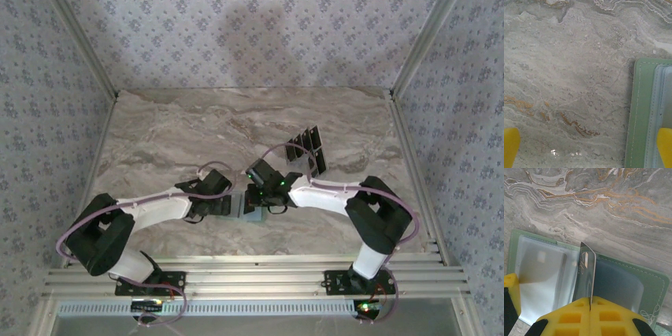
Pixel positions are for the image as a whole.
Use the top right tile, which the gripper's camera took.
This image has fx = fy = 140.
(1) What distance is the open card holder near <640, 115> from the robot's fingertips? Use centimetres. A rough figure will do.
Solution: about 4 cm
